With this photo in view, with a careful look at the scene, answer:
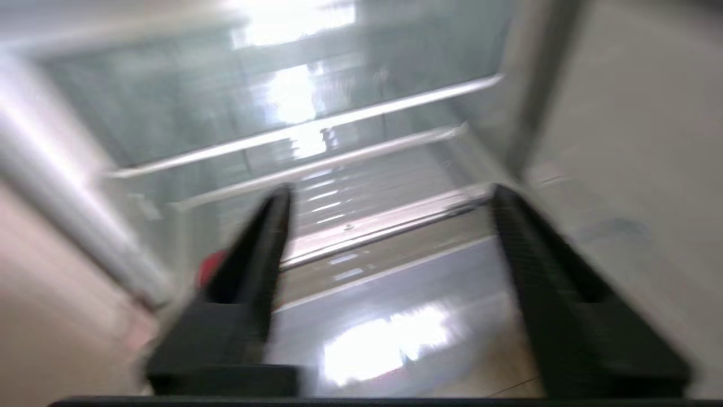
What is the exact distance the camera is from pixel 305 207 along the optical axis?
578mm

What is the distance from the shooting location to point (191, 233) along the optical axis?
1.716 feet

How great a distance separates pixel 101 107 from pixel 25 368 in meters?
0.516

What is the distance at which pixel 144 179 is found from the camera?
1.428 ft

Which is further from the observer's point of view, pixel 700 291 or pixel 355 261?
pixel 355 261

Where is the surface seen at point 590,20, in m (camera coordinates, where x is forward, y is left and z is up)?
(0.345, -0.214, 0.173)

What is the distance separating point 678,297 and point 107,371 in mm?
854

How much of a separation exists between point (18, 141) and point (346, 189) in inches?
15.29

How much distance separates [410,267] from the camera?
22.83 inches

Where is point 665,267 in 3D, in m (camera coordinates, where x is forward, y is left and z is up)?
(0.338, -0.279, -0.057)

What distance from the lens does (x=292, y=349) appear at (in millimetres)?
619

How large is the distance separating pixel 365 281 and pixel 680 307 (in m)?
0.369

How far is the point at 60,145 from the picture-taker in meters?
0.359

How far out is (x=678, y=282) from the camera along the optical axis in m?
0.329

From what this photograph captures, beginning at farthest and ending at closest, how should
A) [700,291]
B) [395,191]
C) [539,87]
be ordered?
[395,191], [539,87], [700,291]

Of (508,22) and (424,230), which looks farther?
(424,230)

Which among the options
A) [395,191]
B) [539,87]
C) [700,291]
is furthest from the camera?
[395,191]

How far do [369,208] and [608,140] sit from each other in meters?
0.329

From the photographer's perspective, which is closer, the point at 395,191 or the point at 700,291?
the point at 700,291

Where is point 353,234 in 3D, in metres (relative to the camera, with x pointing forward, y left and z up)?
(0.592, 0.014, -0.048)

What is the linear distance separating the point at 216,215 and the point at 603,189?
19.21 inches

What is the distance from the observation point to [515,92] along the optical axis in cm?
46.4

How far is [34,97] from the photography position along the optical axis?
1.067 feet
